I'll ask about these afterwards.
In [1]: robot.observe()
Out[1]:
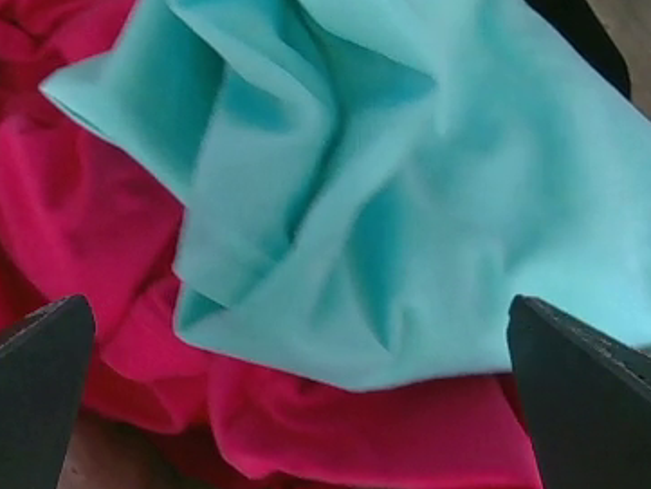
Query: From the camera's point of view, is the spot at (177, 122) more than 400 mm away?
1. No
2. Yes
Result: 1.
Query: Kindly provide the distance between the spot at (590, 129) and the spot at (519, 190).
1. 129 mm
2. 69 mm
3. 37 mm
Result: 3.
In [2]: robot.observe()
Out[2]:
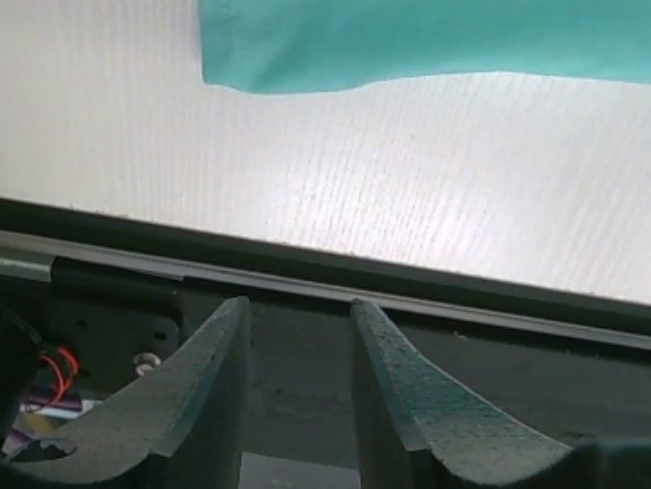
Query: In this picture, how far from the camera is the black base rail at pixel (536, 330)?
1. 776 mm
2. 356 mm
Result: 2.
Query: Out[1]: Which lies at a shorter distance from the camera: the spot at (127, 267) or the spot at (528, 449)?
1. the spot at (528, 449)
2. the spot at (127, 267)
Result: 1.
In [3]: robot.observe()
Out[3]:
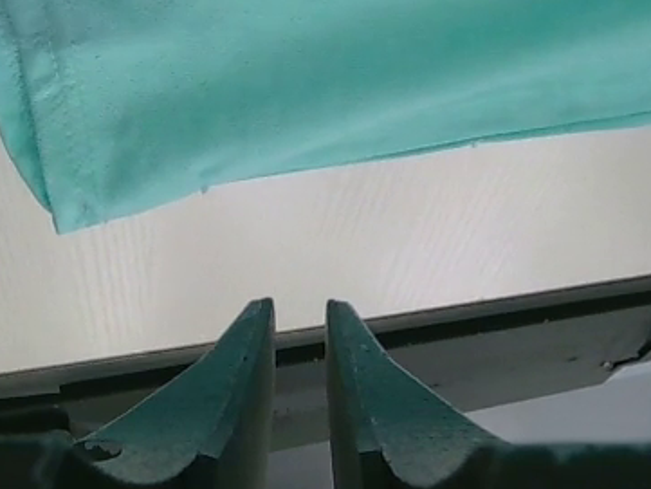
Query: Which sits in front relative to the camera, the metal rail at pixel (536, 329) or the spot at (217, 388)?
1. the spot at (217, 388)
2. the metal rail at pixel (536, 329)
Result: 1.
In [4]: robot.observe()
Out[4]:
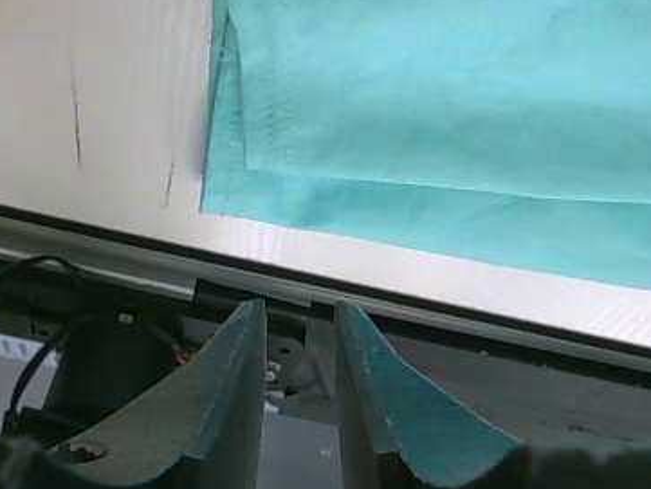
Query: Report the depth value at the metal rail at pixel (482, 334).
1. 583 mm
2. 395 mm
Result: 2.
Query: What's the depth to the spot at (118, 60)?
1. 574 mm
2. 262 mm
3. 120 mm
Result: 2.
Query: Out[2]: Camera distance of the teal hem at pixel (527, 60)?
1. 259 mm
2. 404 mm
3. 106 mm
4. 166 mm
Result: 1.
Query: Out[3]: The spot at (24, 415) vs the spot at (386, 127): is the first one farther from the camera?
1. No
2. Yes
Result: 2.
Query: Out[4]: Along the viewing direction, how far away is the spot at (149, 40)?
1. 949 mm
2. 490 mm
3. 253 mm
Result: 3.
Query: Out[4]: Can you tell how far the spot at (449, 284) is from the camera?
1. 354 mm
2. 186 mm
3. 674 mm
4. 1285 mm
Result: 1.
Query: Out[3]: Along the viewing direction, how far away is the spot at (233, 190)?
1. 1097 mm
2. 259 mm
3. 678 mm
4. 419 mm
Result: 2.
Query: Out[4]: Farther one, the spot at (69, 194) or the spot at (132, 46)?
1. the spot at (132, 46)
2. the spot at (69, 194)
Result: 2.
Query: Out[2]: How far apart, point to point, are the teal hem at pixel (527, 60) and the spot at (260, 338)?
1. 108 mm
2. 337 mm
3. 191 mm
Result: 3.
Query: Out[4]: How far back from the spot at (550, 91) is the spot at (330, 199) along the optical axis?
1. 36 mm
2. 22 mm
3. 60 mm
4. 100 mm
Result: 3.
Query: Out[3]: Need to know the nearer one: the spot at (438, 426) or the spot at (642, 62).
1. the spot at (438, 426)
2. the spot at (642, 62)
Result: 1.
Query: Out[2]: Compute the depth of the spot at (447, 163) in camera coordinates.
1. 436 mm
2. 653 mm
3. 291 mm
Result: 3.
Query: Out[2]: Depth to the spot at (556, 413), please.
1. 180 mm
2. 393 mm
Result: 2.
